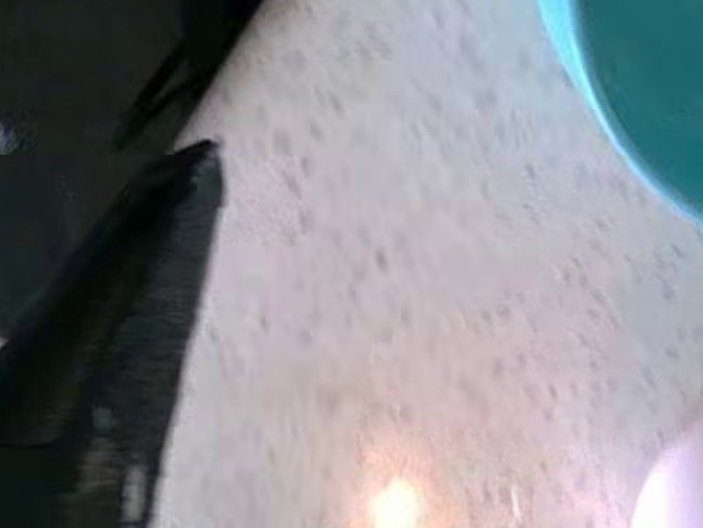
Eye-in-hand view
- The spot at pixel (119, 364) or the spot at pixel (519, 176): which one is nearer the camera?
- the spot at pixel (119, 364)
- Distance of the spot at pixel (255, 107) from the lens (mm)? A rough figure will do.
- around 199mm
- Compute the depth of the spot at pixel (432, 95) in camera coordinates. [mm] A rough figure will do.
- around 201mm
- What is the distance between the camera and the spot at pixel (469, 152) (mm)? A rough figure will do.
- around 207mm
